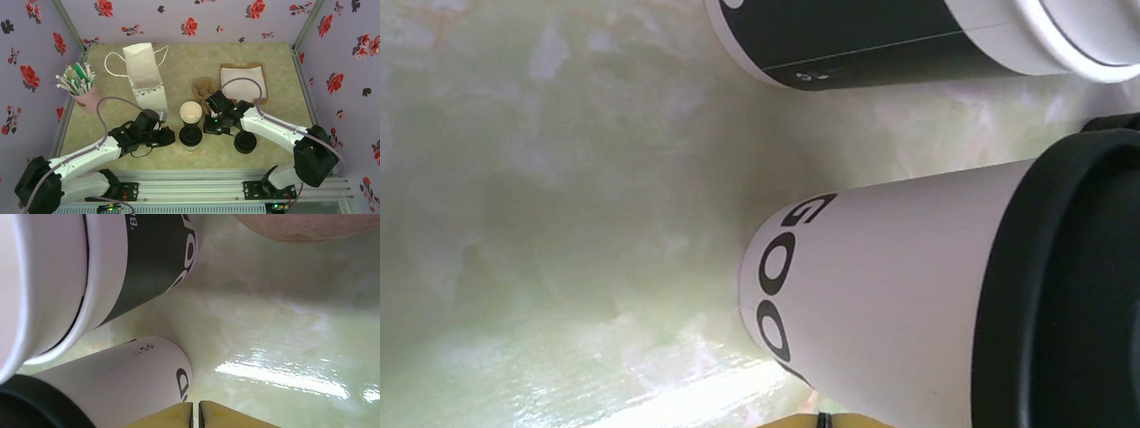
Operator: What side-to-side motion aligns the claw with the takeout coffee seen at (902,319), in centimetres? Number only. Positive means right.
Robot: 1.5
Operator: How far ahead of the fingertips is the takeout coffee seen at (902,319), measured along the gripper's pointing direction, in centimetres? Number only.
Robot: 1.5
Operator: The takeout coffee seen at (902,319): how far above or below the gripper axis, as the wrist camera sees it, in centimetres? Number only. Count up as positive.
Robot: 0.7
